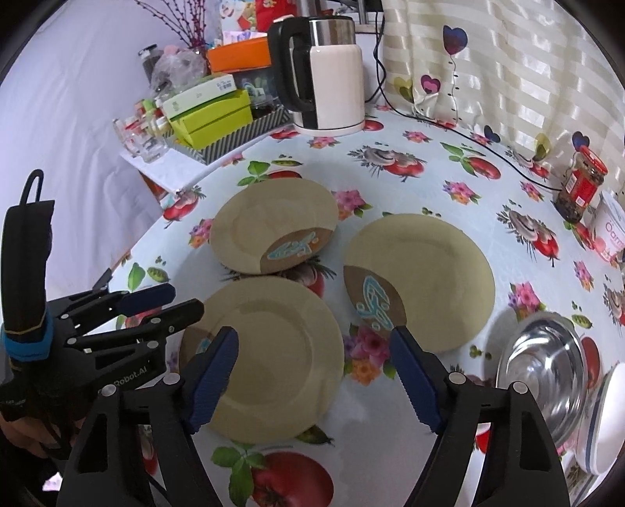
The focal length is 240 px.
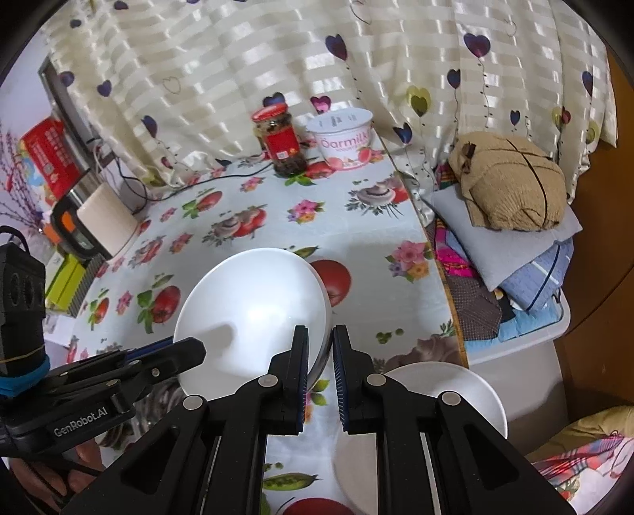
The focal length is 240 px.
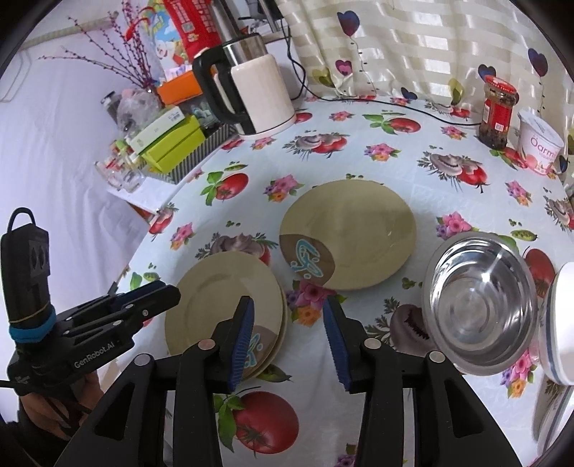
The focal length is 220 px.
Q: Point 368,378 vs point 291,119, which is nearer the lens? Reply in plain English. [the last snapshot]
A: It looks like point 368,378 is nearer.
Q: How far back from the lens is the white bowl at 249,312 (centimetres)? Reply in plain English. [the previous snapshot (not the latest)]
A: Close to 17.5 cm.
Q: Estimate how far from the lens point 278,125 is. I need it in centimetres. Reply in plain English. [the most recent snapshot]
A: The camera is 42.8 cm from point 278,125.
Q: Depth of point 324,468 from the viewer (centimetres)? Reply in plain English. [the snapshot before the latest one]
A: 15.4 cm, roughly.
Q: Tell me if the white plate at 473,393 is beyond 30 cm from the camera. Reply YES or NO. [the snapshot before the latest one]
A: NO
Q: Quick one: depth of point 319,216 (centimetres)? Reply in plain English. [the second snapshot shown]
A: 34.0 cm, roughly.
